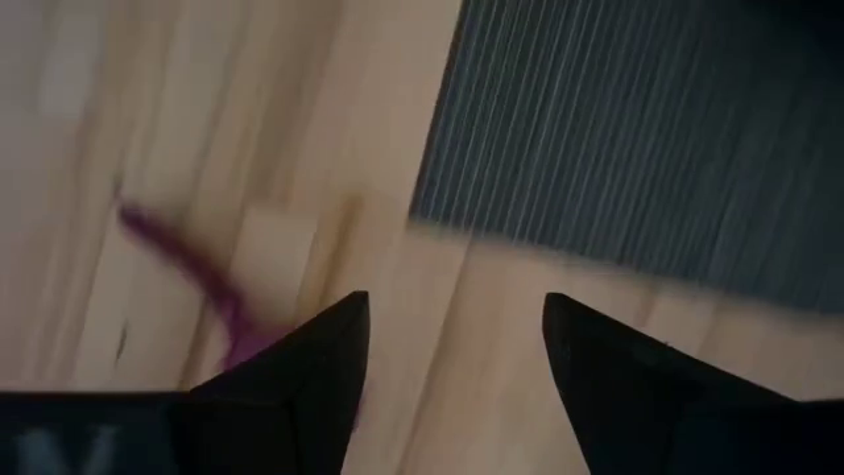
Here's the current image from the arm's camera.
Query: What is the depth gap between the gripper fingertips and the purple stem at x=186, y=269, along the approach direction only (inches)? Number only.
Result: 5.1
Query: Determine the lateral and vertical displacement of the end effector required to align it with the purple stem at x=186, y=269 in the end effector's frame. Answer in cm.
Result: 14.9 left and 4.5 down
